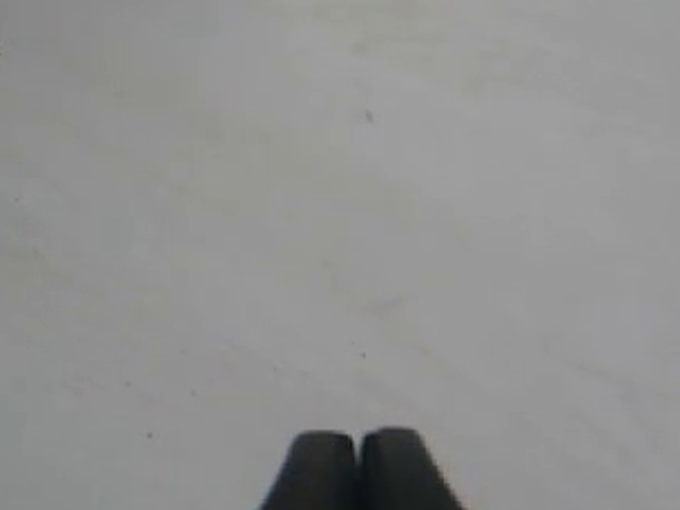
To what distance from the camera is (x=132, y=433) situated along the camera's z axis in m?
0.30

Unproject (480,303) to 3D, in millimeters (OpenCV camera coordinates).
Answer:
(37, 13, 293)

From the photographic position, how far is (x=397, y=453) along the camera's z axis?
0.362ft

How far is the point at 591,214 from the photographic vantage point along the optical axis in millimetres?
294

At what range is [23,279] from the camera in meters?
0.31

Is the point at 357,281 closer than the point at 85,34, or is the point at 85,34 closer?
the point at 357,281

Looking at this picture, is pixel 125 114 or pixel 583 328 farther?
pixel 125 114

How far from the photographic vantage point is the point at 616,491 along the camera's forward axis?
11.06 inches

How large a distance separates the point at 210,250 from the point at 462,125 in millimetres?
78

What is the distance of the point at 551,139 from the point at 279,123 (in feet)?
0.25

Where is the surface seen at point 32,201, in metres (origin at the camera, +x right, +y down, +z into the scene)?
(-0.087, -0.015, 0.312)

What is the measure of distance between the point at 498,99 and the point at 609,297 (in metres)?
0.06

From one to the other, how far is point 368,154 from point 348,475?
0.675ft

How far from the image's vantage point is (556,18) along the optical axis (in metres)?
0.30

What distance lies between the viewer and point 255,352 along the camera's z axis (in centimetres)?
29.8

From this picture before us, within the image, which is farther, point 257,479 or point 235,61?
point 235,61

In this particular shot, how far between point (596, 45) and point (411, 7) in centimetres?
5.3

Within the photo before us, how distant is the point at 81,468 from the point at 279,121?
10.9 cm

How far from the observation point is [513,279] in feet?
0.96

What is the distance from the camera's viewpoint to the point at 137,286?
30.5cm

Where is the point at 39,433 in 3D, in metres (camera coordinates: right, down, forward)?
(-0.081, 0.048, 0.300)
